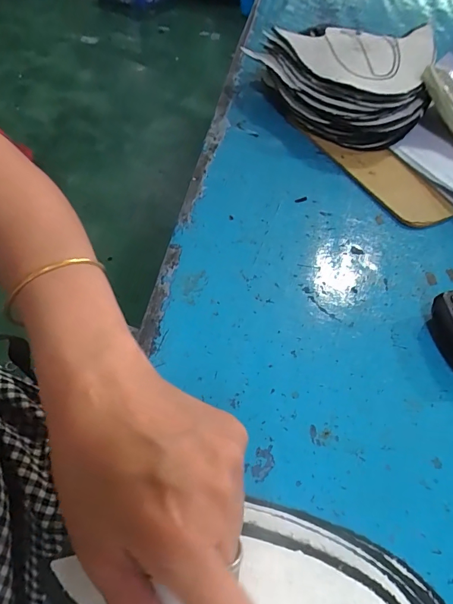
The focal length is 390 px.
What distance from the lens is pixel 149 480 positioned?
145 mm

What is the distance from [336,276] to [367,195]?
0.423 ft

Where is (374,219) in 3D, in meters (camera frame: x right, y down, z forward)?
(0.147, -0.081, 0.390)

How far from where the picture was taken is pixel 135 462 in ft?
0.49

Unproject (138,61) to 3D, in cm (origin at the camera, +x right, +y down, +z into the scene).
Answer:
(-45.4, -124.5, 204.3)

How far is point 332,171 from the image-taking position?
1.417ft

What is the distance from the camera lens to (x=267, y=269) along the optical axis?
33.5 centimetres

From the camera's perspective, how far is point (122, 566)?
0.509ft

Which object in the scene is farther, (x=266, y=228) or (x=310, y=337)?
(x=266, y=228)

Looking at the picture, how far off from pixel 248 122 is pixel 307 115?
0.225 feet

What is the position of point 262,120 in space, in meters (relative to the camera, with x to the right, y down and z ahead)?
(0.043, -0.217, 0.472)

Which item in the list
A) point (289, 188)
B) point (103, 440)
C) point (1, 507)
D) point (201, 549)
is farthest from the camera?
point (289, 188)

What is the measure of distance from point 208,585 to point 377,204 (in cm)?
36.9

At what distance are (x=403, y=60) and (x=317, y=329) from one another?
40.8 cm

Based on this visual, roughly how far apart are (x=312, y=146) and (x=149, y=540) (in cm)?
42.6

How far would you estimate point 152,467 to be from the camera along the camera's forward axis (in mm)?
148

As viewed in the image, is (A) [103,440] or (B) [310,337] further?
(B) [310,337]

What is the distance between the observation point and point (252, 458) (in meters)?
0.24

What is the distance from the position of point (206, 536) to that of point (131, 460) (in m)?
0.04

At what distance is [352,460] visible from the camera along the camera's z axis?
24.4 centimetres

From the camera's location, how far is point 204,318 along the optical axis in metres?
0.30

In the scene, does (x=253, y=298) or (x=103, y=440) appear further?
(x=253, y=298)

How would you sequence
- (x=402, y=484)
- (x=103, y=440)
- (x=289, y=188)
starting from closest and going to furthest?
(x=103, y=440)
(x=402, y=484)
(x=289, y=188)
